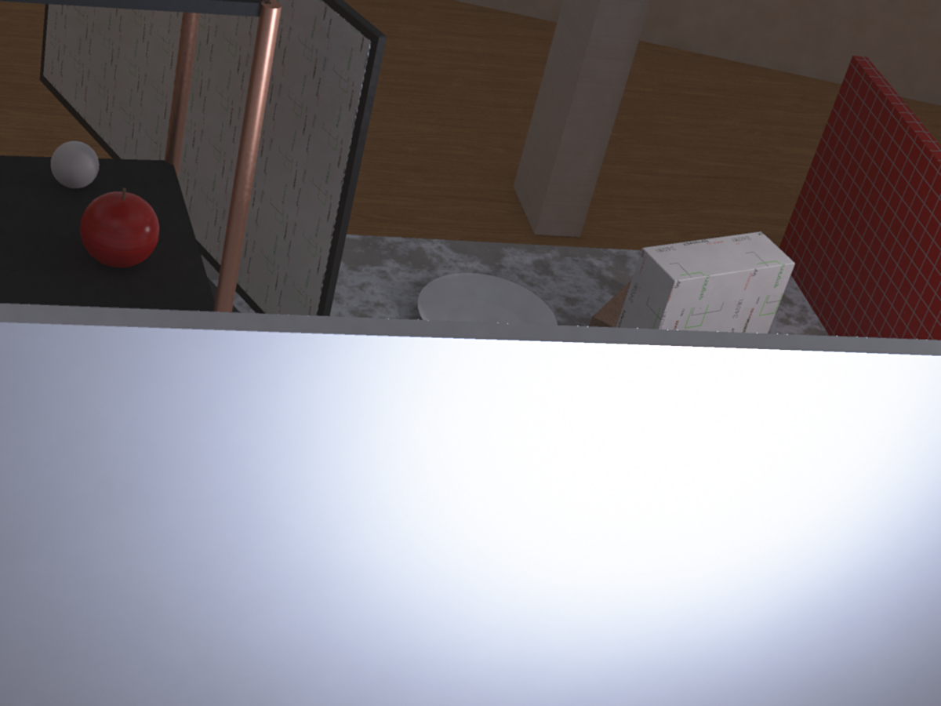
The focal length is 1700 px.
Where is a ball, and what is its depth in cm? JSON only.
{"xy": [74, 165], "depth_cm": 142.5}
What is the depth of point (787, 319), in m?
2.080
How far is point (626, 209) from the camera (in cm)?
363.5
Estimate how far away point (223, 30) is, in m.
1.560
